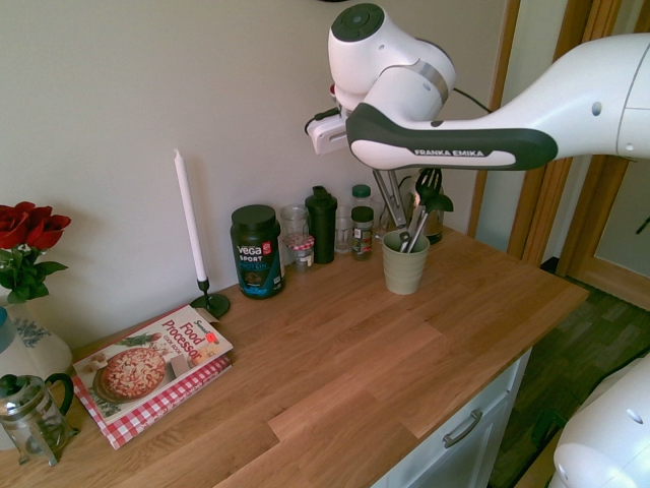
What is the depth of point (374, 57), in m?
0.528
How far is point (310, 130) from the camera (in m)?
0.701
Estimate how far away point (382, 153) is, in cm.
51.9
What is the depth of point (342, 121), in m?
0.683
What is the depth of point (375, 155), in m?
0.527
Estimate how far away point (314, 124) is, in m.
0.688
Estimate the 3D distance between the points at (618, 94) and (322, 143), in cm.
45.0
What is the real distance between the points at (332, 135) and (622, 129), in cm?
43.8
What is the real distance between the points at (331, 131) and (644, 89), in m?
0.441
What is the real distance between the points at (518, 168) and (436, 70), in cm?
17.6
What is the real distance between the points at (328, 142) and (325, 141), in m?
0.008
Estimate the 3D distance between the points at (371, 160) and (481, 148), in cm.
14.9
